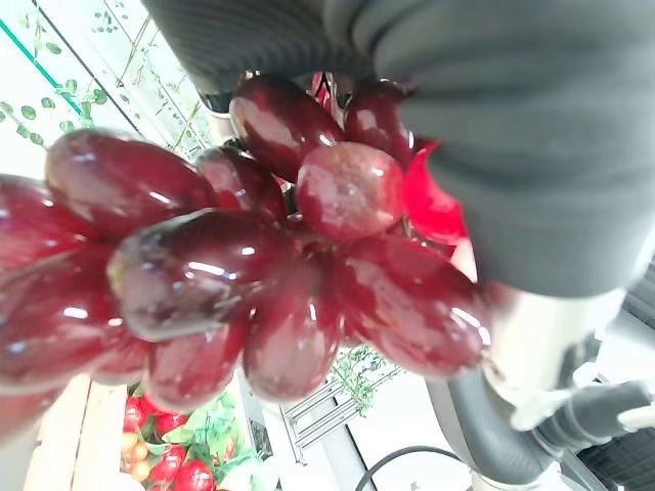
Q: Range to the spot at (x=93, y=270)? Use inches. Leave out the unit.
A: 2.4
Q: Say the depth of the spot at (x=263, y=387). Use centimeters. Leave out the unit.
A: 7.2
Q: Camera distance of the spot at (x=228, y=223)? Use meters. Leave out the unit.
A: 0.064
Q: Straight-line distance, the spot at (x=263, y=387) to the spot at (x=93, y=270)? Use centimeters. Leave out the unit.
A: 4.1
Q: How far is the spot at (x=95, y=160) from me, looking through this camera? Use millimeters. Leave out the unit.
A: 63
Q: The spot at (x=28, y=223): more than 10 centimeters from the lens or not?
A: No.
